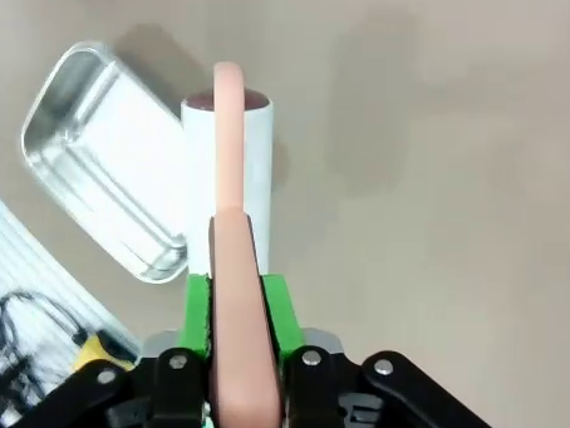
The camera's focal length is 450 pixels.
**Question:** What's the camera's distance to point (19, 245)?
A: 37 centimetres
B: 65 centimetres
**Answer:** B

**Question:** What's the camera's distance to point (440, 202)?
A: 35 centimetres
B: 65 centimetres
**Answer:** A

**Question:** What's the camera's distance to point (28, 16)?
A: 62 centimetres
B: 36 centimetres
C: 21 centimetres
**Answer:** B

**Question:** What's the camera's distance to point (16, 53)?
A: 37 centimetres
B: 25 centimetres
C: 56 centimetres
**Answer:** A

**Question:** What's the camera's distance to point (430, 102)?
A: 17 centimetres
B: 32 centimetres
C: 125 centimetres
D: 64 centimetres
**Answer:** B

